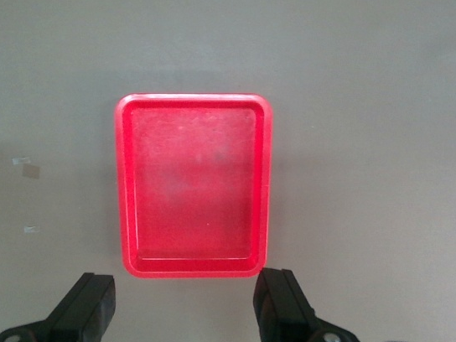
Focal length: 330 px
Q1. What's the camera's distance to the red tray at (194, 152)?
A1. I'd estimate 58.3 centimetres.

Q2. Would a ruler show the red tray at (194, 152) as wider than 47 centimetres?
A2. no

